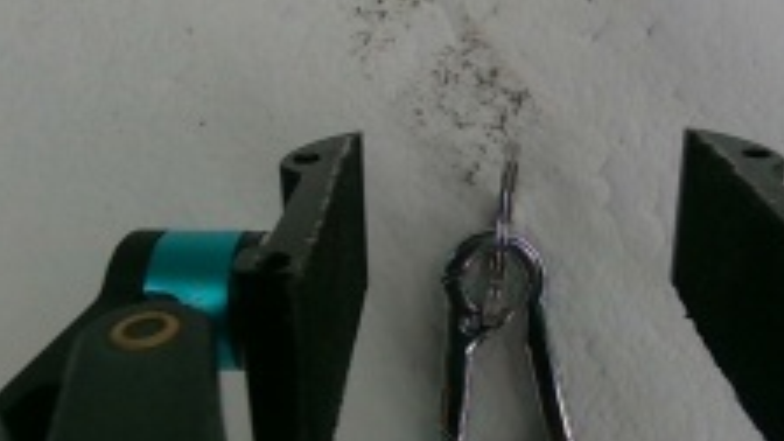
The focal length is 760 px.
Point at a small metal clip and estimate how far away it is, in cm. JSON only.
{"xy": [477, 316], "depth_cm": 13.5}
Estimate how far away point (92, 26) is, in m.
0.146
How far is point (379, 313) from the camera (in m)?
0.137
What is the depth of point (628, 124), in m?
0.141
